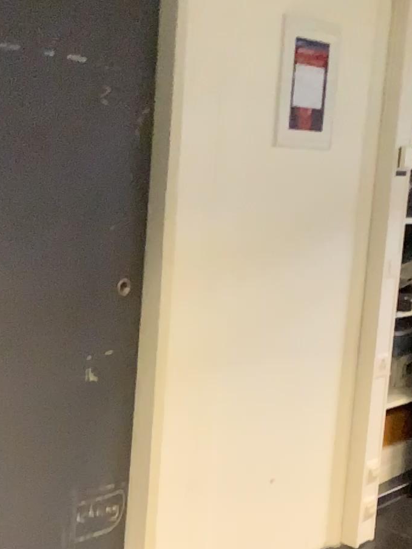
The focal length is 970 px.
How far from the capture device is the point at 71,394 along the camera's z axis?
8.78 ft

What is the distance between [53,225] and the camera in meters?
2.52

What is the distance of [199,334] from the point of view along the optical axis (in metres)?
2.93

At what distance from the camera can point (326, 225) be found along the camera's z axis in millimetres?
3362

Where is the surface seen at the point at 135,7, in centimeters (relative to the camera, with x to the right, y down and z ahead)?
(-19, -72, 264)

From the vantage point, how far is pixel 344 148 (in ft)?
11.1

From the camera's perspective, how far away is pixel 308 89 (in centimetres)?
317

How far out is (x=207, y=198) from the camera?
9.42ft

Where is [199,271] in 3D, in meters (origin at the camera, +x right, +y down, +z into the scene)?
(-0.02, -0.01, 2.89)

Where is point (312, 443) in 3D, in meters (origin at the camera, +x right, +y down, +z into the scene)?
(0.39, 0.62, 3.50)

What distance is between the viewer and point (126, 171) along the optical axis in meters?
2.70

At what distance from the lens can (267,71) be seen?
3000 millimetres
